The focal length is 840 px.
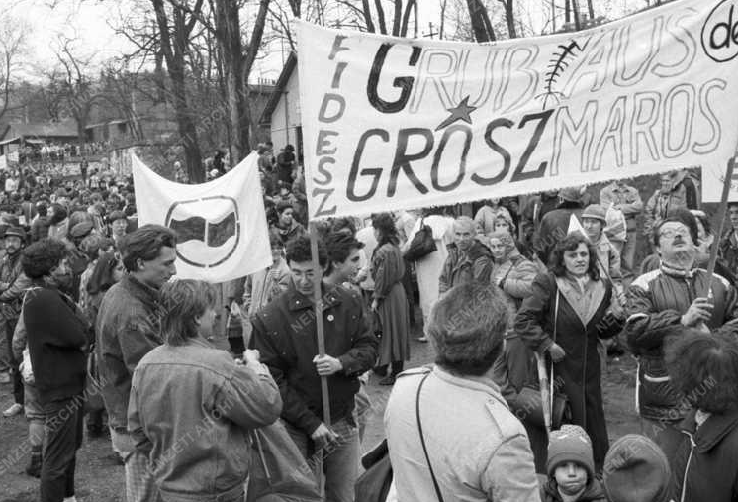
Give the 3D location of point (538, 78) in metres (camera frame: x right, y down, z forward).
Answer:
(0.88, -0.89, 4.40)

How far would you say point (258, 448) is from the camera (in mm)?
3929

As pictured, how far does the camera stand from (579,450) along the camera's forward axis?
3.04 m

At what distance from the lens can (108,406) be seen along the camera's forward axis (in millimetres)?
4787

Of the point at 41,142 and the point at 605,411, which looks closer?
the point at 605,411

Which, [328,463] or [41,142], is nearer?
[328,463]

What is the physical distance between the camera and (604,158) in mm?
4297

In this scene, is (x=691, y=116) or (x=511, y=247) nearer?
(x=691, y=116)

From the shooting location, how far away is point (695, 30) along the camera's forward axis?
4.23 m

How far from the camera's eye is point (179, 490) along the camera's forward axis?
143 inches

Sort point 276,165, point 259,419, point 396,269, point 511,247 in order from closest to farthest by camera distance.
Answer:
point 259,419 < point 511,247 < point 396,269 < point 276,165

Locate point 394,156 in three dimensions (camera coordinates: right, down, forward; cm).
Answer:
(13, -49, 438)

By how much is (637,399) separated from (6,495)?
4.76 metres

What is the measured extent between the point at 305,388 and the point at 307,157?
1274 millimetres

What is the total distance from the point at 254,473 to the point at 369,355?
1.04m

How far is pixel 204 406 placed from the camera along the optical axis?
3568mm

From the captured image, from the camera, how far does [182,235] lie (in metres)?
6.38

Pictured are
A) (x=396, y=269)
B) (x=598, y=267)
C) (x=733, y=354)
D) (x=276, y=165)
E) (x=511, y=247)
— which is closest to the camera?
(x=733, y=354)

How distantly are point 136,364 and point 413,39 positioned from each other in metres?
2.30

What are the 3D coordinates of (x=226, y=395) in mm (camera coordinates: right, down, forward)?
(-612, 618, 3561)

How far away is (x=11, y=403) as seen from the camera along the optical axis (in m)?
9.23

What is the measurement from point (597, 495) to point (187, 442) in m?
1.68

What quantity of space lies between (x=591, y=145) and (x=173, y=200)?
136 inches
